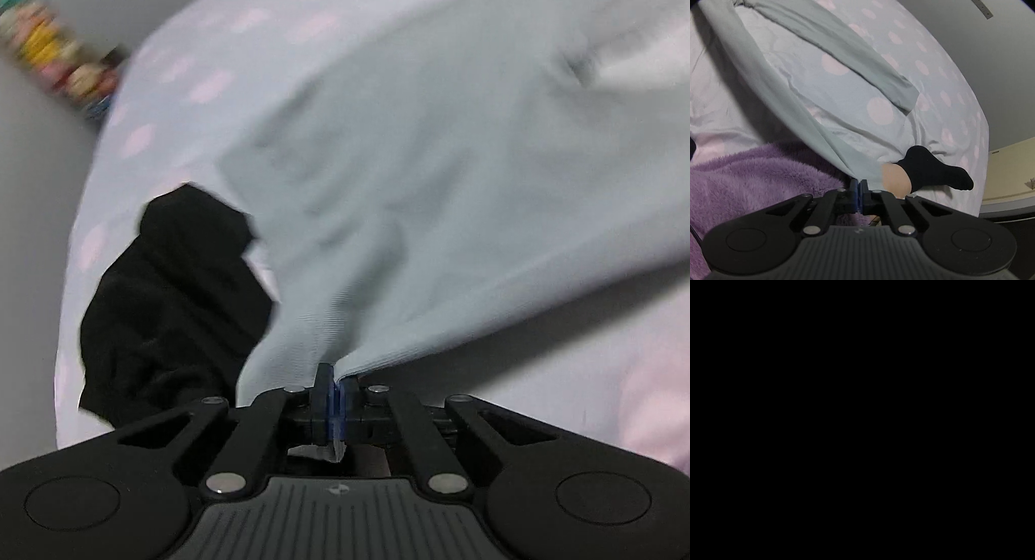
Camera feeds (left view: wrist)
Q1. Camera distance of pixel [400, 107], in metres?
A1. 0.275 metres

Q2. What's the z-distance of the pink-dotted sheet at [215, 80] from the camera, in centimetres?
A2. 43.8 centimetres

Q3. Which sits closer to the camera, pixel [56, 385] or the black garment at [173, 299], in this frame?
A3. the black garment at [173, 299]

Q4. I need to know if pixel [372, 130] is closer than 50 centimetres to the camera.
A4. yes

